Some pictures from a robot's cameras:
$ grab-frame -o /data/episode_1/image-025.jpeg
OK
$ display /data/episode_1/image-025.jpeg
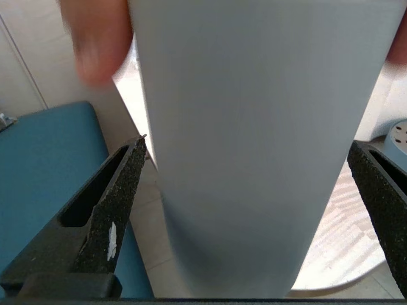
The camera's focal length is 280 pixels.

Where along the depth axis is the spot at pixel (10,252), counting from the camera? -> In this image, the depth of the spot at pixel (10,252) is roughly 26.0 inches.
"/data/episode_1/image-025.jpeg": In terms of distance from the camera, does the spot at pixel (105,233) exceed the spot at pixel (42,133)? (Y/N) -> N
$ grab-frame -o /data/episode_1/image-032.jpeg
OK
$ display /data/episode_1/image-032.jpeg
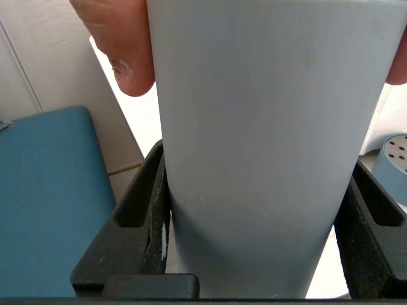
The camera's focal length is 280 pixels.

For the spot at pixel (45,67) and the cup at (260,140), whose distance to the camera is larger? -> Of the spot at pixel (45,67) and the cup at (260,140), the more distant from the viewpoint is the spot at pixel (45,67).
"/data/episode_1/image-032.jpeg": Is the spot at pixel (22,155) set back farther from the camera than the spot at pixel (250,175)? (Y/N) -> Y
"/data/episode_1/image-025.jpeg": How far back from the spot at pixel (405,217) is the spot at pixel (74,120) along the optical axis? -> The additional distance from the camera to the spot at pixel (74,120), beyond the spot at pixel (405,217), is 40.2 inches.
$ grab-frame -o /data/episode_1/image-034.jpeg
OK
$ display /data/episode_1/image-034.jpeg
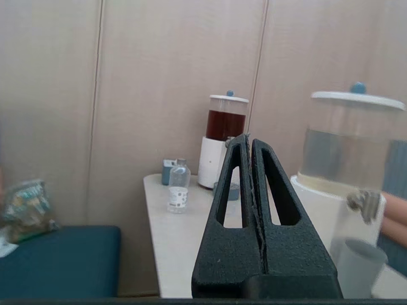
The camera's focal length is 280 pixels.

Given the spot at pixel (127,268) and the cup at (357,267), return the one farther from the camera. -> Of the two, the spot at pixel (127,268) and the cup at (357,267), the farther is the spot at pixel (127,268).
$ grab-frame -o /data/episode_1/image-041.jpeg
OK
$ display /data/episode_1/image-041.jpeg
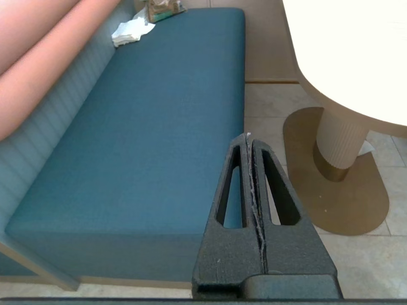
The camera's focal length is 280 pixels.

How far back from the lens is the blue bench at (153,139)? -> The blue bench at (153,139) is at a depth of 28.0 inches.
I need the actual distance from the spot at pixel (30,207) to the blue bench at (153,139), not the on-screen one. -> The direct distance between the spot at pixel (30,207) and the blue bench at (153,139) works out to 11.7 inches.
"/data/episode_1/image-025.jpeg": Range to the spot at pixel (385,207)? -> The scene depth at the spot at pixel (385,207) is 3.6 inches.
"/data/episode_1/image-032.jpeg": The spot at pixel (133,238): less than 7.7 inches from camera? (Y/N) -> Y
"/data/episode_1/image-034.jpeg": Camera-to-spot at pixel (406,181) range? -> Measured from the camera, the spot at pixel (406,181) is 53.8 inches away.
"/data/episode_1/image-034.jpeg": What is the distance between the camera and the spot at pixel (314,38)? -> Seen from the camera, the spot at pixel (314,38) lies at a depth of 62.1 inches.
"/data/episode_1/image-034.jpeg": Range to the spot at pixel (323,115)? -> The spot at pixel (323,115) sits 22.2 inches from the camera.
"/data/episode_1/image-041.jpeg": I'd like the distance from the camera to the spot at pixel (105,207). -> Looking through the camera, the spot at pixel (105,207) is about 22.9 inches away.
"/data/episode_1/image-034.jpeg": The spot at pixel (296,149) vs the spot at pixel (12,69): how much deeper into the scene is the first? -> The difference in camera distance, the spot at pixel (296,149) minus the spot at pixel (12,69), is 18.9 inches.
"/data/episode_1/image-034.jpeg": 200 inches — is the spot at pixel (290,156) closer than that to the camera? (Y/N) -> Y
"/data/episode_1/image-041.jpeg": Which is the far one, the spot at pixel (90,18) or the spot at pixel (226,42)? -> Seen from the camera, of the spot at pixel (90,18) and the spot at pixel (226,42) the further one is the spot at pixel (226,42).
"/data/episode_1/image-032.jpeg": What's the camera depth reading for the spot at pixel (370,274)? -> As far as I can tell, the spot at pixel (370,274) is 2.9 inches from the camera.
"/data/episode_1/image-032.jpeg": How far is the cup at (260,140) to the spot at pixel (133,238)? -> Between the cup at (260,140) and the spot at pixel (133,238), the distance is 1.8 inches.
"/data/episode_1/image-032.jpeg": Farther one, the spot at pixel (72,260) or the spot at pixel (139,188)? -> From the camera's viewpoint, the farther of the spot at pixel (72,260) and the spot at pixel (139,188) is the spot at pixel (72,260).
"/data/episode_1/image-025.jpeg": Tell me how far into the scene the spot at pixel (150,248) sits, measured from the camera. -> The estimated depth of the spot at pixel (150,248) from the camera is 45.6 inches.
